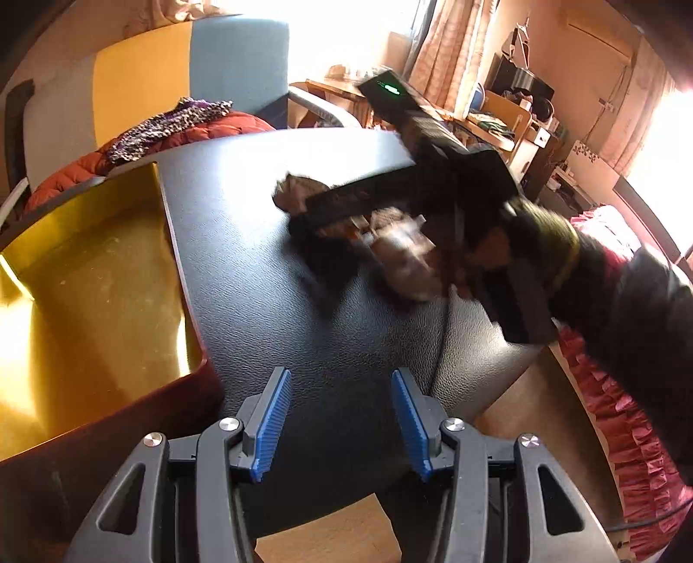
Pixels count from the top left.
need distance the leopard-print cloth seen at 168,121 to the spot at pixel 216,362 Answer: The distance of the leopard-print cloth seen at 168,121 from the spot at pixel 216,362 is about 68.7 cm.
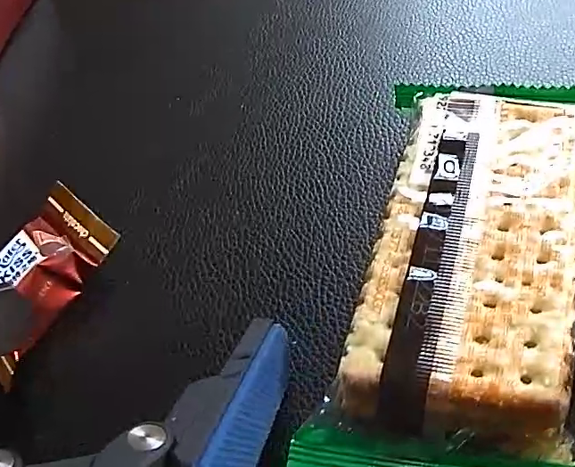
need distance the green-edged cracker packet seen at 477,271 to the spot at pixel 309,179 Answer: The distance of the green-edged cracker packet seen at 477,271 from the spot at pixel 309,179 is about 7.3 cm.
